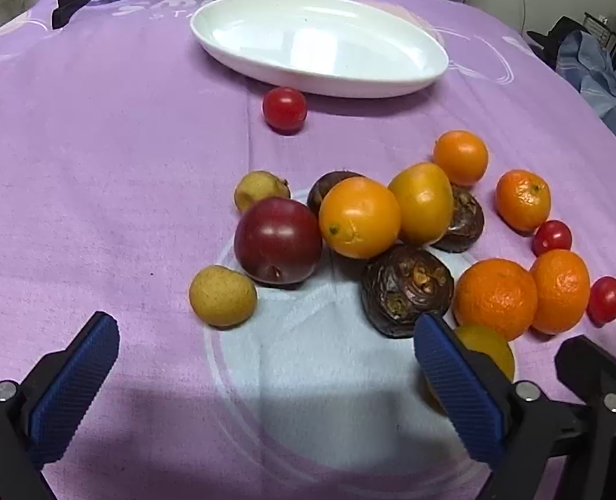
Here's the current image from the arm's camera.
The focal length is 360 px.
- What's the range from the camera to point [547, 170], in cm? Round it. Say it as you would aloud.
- Twenty-seven centimetres
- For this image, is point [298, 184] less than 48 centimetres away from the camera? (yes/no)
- Yes
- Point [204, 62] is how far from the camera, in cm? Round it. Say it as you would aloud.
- Twenty-eight centimetres
